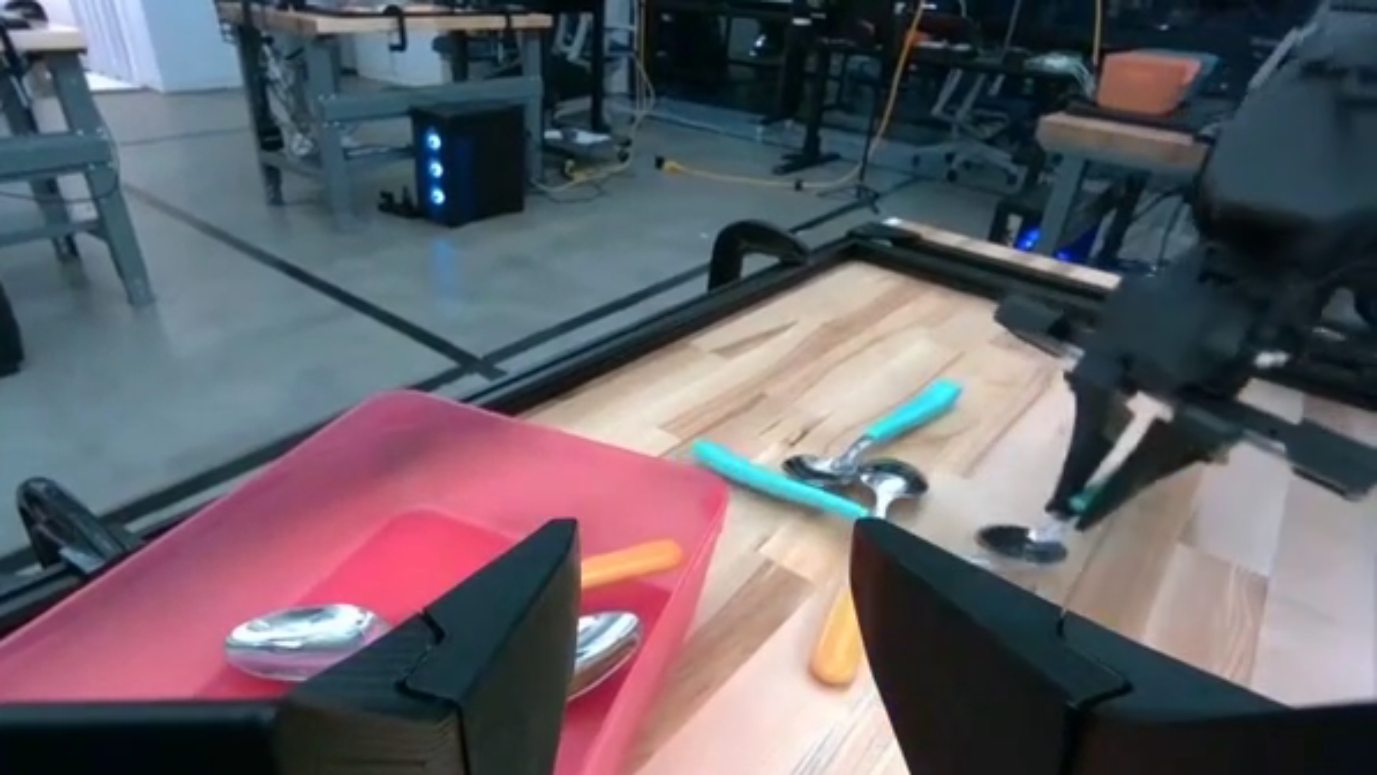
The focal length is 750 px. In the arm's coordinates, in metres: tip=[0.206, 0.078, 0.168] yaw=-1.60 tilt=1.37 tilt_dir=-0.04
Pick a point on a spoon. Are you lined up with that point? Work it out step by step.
Spoon: at (1027, 547)
Where the gripper would land if it went straight down: below the image
Error right in the image ≈ 0.199 m
Error up in the image ≈ 0.212 m
Image right, in the arm's axes = (cos(yaw), sin(yaw)) = (cos(-1.60), sin(-1.60)) = (-0.029, -1.000)
Image up, in the arm's axes = (-sin(yaw), cos(yaw)) = (1.000, -0.029)
Move = error right * image right + error up * image up = 0.199 * (-0.029, -1.000) + 0.212 * (1.000, -0.029) = (0.206, -0.205) m
Goal = tip + move = (0.206, 0.078) + (0.206, -0.205) = (0.412, -0.127) m
Distance to move = sqrt(0.206^2 + (-0.205)^2) = 0.291 m
Lined up (within 0.02 m)? 0.291 >= 0.02, so no
